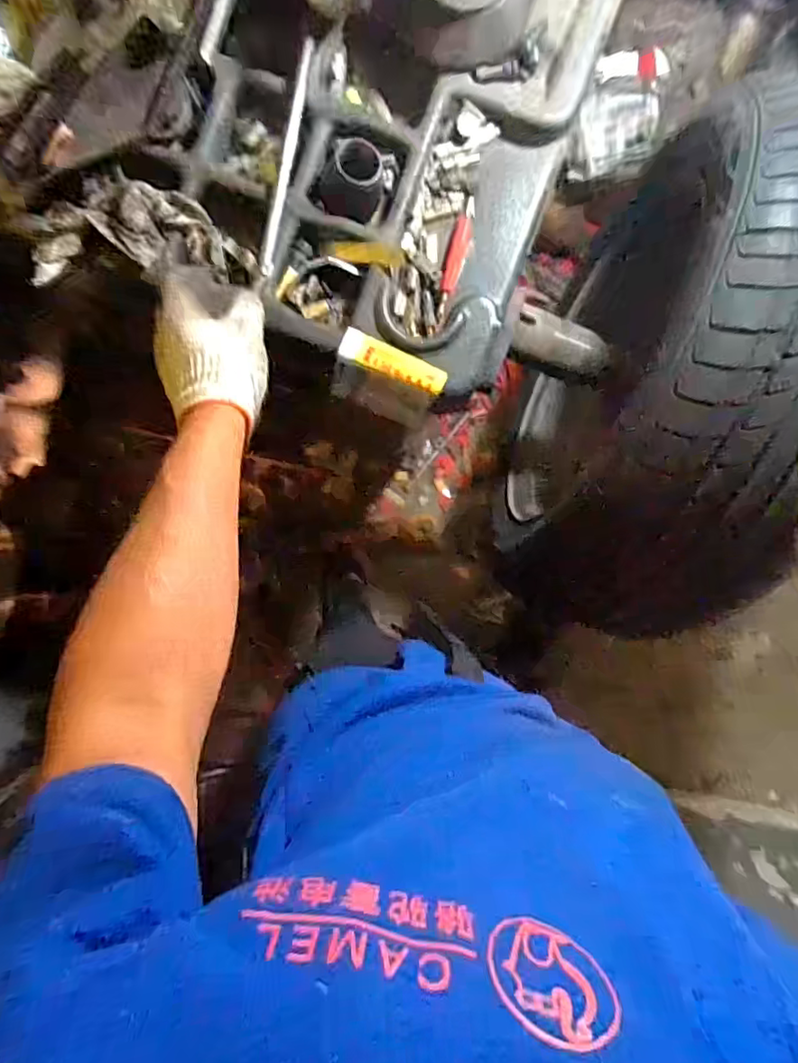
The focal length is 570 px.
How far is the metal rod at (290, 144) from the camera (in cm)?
52.9
